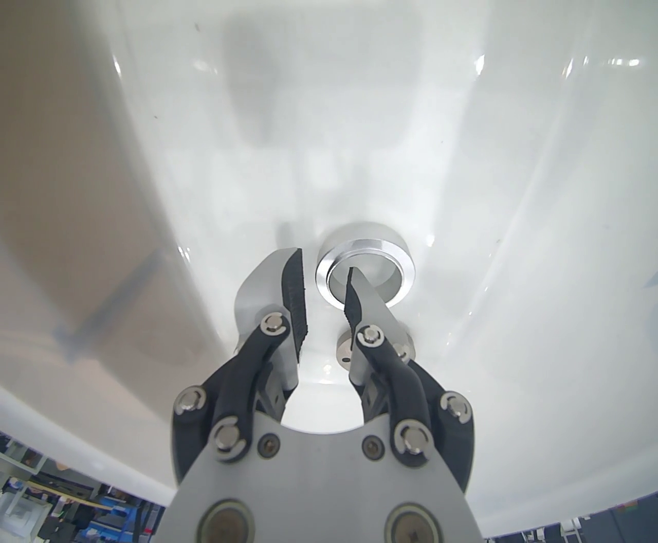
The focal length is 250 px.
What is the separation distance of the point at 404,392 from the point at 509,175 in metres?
0.100

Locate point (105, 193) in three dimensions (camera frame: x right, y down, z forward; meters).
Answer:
(-0.086, -0.032, 0.093)

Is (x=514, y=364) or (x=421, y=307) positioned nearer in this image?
(x=421, y=307)

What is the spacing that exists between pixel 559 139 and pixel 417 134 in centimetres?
5.7

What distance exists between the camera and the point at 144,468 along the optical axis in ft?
0.389

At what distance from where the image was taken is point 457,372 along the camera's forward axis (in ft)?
0.642

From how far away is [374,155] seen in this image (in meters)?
0.100

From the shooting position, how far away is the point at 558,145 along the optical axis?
0.299ft

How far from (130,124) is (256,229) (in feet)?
0.219

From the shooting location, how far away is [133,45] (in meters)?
0.079

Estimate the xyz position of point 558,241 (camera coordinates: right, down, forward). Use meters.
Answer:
(0.120, -0.017, 0.117)

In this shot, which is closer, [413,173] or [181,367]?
[413,173]

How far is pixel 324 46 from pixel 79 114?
0.089 meters

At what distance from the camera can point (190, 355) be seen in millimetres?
159

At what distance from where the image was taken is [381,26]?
75 mm

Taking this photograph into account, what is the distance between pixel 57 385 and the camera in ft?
0.253

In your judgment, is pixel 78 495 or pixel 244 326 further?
pixel 78 495

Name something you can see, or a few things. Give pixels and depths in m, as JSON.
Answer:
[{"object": "silver plate", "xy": [317, 483], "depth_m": 0.052}]
